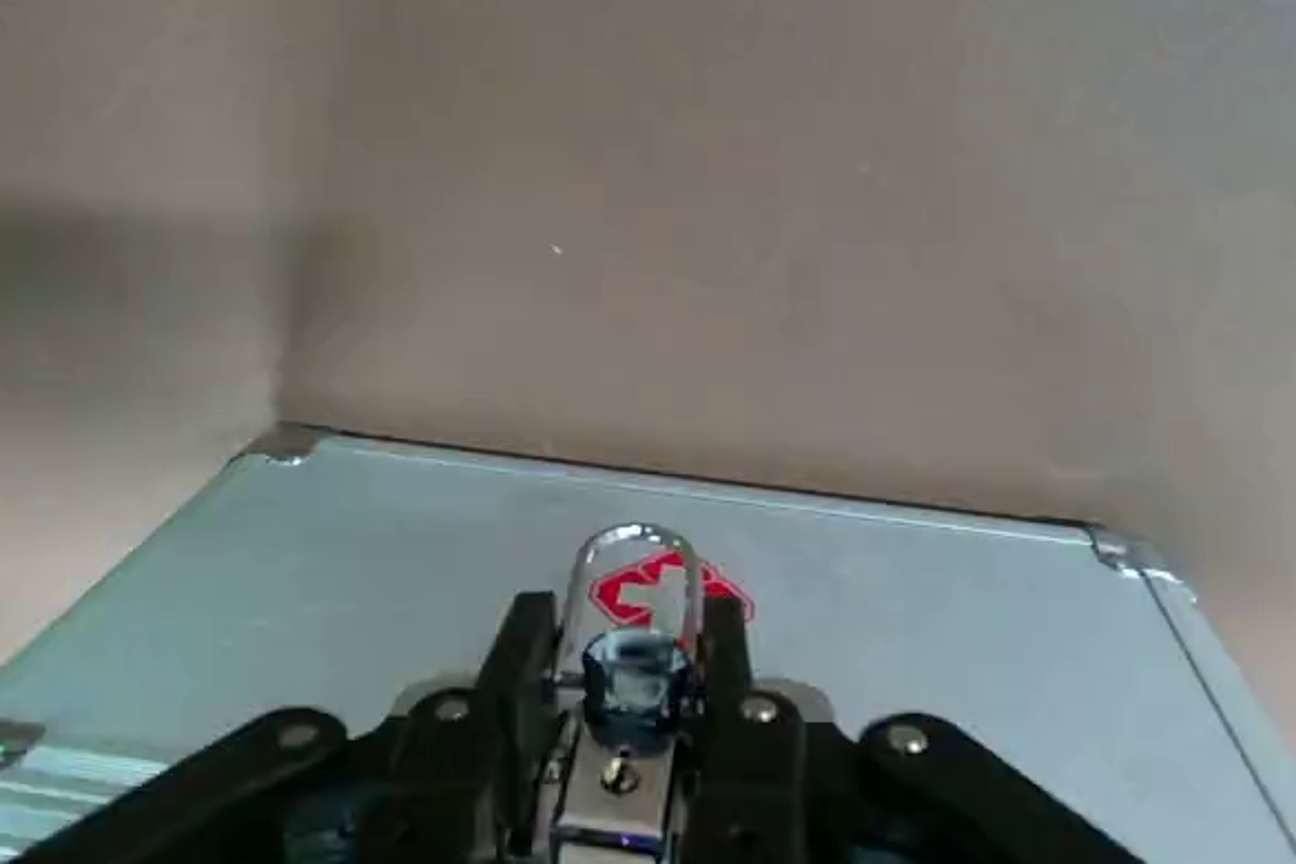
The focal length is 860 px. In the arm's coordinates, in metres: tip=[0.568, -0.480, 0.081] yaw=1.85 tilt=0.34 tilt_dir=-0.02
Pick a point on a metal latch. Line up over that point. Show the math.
Metal latch: at (634, 672)
Spot straight below the gripper: (631, 641)
Error right in the picture ≈ 0.005 m
Error up in the picture ≈ 0.012 m (measured parallel to the ground, though from here the point appears below the landing spot)
Picture right, in the arm's axes = (cos(yaw), sin(yaw)) = (cos(1.85), sin(1.85)) = (-0.276, 0.961)
Picture up, in the arm's axes = (-sin(yaw), cos(yaw)) = (-0.961, -0.276)
Move = error right × picture right + error up × picture up = 0.005 × (-0.276, 0.961) + 0.012 × (-0.961, -0.276) = (-0.013, 0.001) m
New position = tip + move = (0.568, -0.480) + (-0.013, 0.001) = (0.555, -0.479) m
Length of the move = √((-0.013)² + 0.001²) = 0.013 m
Lined up to begin with (within 0.02 m)? 0.013 < 0.02, so yes
